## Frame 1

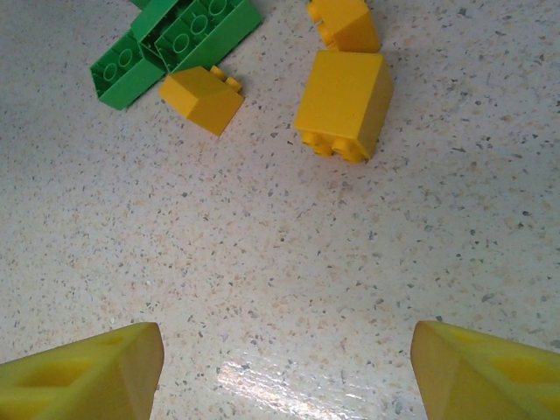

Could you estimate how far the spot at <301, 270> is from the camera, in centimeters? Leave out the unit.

17.9

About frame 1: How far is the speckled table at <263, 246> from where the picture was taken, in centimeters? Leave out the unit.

19.1

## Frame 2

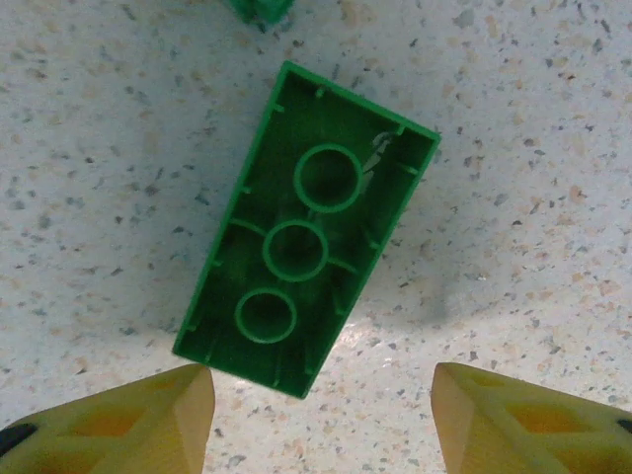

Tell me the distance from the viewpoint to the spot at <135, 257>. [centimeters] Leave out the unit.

10.0

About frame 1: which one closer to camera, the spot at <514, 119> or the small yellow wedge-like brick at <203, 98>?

spot at <514, 119>

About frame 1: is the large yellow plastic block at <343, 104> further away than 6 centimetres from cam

Yes

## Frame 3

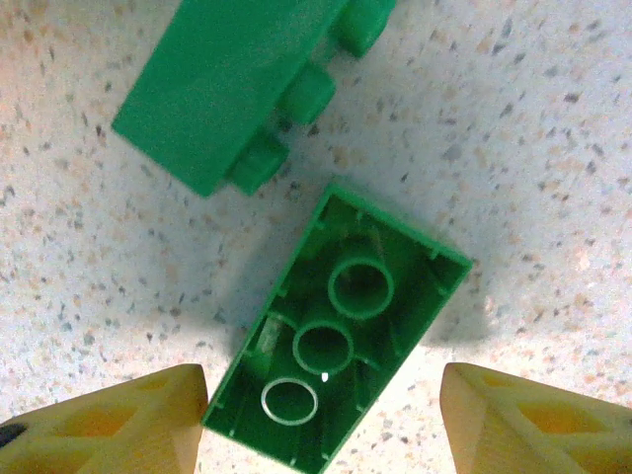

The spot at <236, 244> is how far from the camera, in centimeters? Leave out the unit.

10.0

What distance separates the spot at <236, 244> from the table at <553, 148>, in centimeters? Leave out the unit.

7.9

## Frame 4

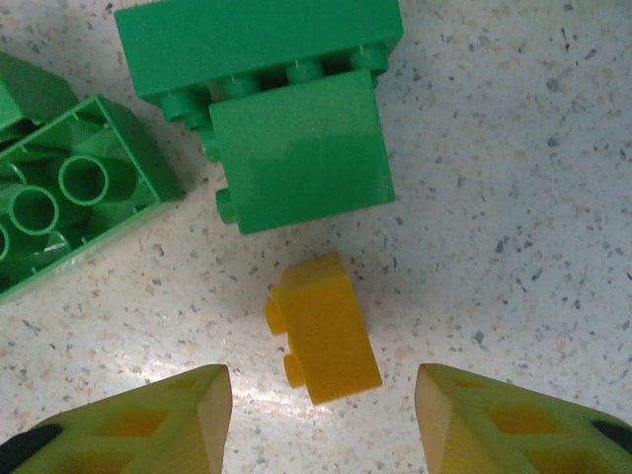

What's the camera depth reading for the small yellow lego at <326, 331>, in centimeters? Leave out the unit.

9.6

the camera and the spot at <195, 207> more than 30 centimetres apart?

No

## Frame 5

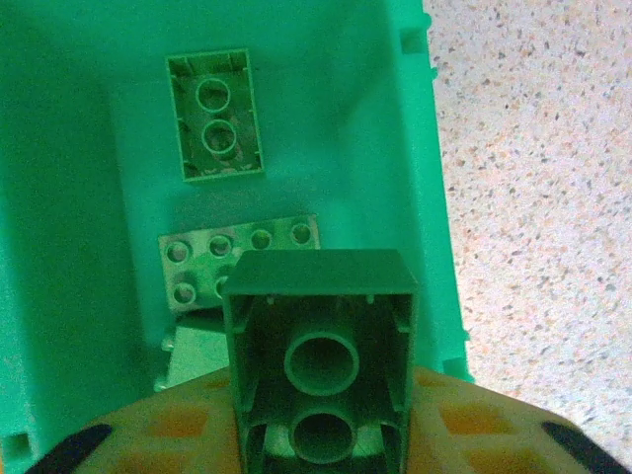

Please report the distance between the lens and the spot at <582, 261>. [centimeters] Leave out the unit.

19.3

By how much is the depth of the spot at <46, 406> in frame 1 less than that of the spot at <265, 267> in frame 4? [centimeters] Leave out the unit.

7.1

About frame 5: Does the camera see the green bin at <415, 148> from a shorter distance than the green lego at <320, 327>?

No

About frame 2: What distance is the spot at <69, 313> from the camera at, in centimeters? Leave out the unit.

10.4

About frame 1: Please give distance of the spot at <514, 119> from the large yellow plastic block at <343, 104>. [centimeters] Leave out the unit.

7.4

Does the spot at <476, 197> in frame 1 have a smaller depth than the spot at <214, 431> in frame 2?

No

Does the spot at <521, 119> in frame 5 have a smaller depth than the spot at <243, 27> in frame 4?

No

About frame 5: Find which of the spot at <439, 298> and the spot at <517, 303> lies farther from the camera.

spot at <517, 303>

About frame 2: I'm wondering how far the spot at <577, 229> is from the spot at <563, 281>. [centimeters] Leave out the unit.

1.5

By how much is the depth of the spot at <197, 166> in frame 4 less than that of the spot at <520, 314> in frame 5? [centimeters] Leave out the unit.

7.0

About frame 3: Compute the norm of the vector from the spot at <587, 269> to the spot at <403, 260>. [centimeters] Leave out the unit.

4.6

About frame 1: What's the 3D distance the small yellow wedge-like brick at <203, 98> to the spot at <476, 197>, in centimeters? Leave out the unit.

14.6

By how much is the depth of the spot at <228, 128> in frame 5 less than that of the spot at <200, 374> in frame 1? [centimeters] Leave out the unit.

4.3

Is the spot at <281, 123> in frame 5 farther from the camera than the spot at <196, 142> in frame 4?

Yes

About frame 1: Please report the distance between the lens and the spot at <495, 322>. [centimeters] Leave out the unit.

13.9

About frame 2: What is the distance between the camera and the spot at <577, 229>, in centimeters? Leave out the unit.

10.1

